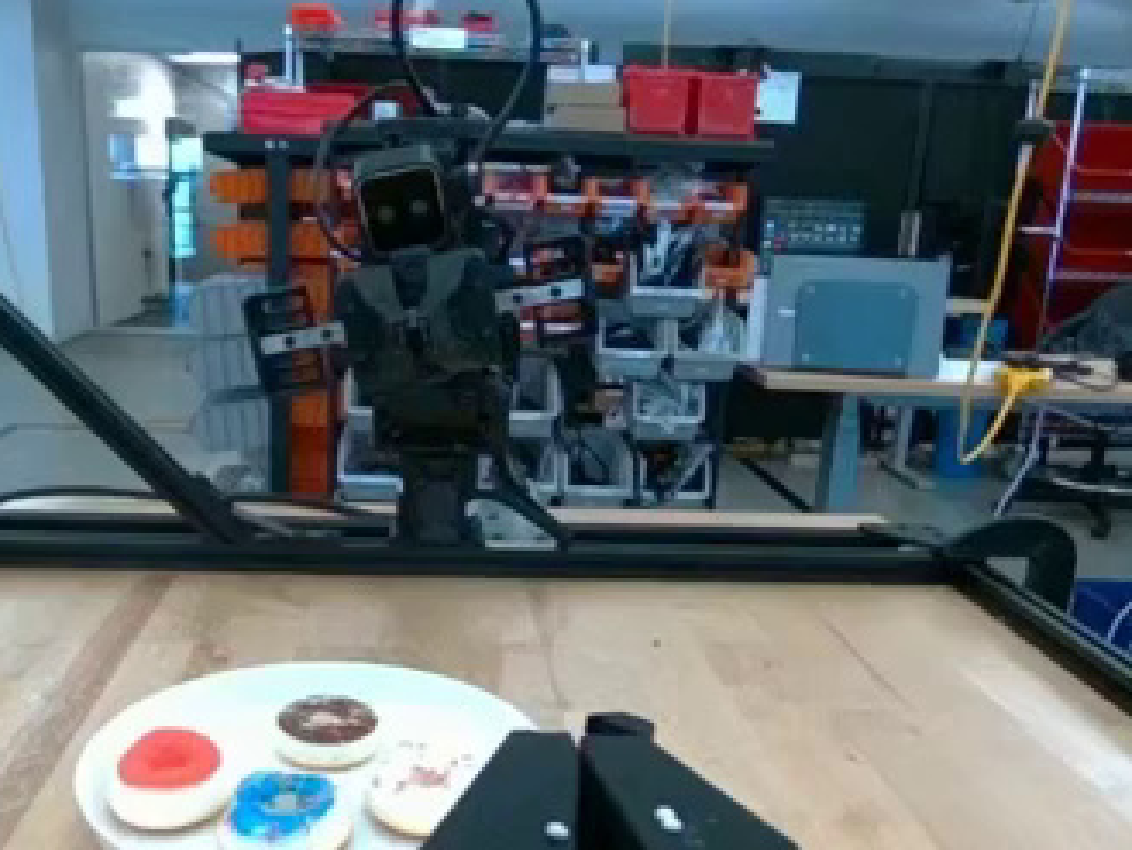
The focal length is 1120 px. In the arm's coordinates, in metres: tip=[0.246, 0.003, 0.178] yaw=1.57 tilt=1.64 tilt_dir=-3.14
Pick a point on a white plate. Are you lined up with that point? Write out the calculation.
White plate: pixel (225, 703)
Going straight down, the gripper lands: below the picture
Error right in the picture ≈ -0.120 m
Error up in the picture ≈ 0.377 m
Picture right, in the arm's axes = (cos(yaw), sin(yaw)) = (cos(1.57), sin(1.57)) = (0.001, 1.000)
Picture up, in the arm's axes = (-sin(yaw), cos(yaw)) = (-1.000, 0.001)
Move = error right * picture right + error up * picture up = -0.120 * (0.001, 1.000) + 0.377 * (-1.000, 0.001) = (-0.377, -0.120) m
Target = tip + move = (0.246, 0.003) + (-0.377, -0.120) = (-0.131, -0.117) m
Distance to move = sqrt((-0.377)^2 + (-0.120)^2) = 0.396 m
Lined up (within 0.02 m)? 0.396 >= 0.02, so no
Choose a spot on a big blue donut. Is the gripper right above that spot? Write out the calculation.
Big blue donut: pixel (287, 800)
Going straight down, the gripper lands: below the picture
Error right in the picture ≈ -0.077 m
Error up in the picture ≈ 0.291 m
Picture right, in the arm's axes = (cos(yaw), sin(yaw)) = (cos(1.57), sin(1.57)) = (0.001, 1.000)
Picture up, in the arm's axes = (-sin(yaw), cos(yaw)) = (-1.000, 0.001)
Move = error right * picture right + error up * picture up = -0.077 * (0.001, 1.000) + 0.291 * (-1.000, 0.001) = (-0.291, -0.077) m
Target = tip + move = (0.246, 0.003) + (-0.291, -0.077) = (-0.045, -0.074) m
Distance to move = sqrt((-0.291)^2 + (-0.077)^2) = 0.301 m
Lined up (within 0.02 m)? 0.301 >= 0.02, so no
